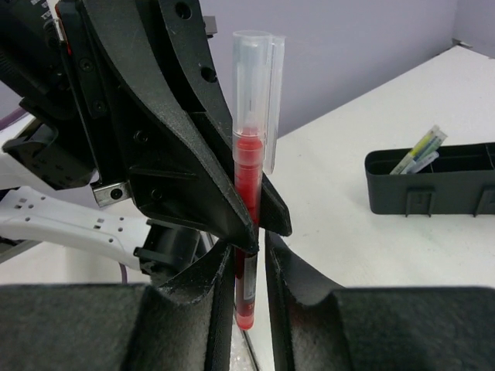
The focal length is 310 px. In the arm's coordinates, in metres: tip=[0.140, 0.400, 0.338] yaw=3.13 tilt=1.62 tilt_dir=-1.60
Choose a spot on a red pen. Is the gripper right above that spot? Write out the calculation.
Red pen: pixel (258, 50)
Where the gripper would land: (250, 226)
Error right in the image ≈ 0.030 m
Error up in the image ≈ -0.007 m (measured parallel to the ground, though from here the point appears above the landing spot)
Image right, in the arm's axes = (cos(yaw), sin(yaw)) = (cos(3.13), sin(3.13)) = (-1.000, 0.012)
Image up, in the arm's axes = (-sin(yaw), cos(yaw)) = (-0.012, -1.000)
Move = error right · image right + error up · image up = 0.030 · (-1.000, 0.012) + (-0.007) · (-0.012, -1.000) = (-0.030, 0.007) m
Target = tip + move = (0.140, 0.400) + (-0.030, 0.007) = (0.110, 0.407) m
Length of the move = √((-0.030)² + 0.007²) = 0.031 m
Lined up (within 0.02 m)? 0.031 ≥ 0.02, so no
